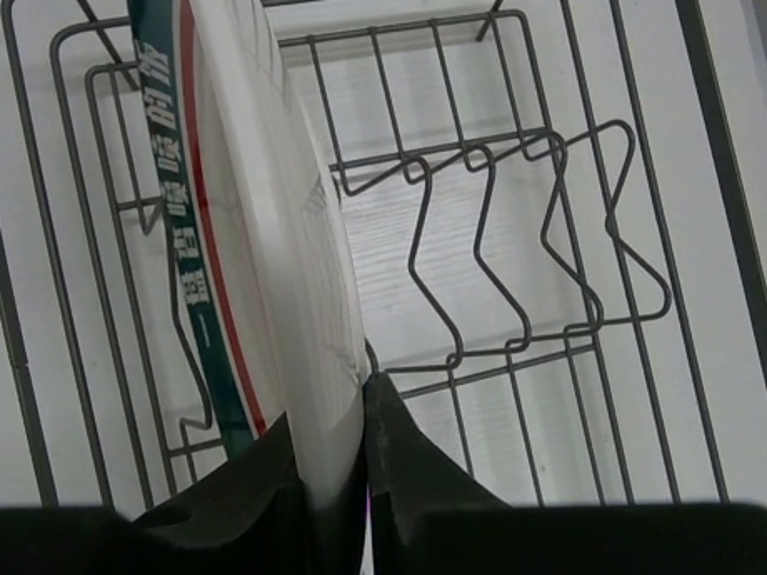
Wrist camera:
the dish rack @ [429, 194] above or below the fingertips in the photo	above
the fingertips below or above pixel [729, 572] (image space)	above
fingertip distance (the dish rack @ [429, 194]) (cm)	20
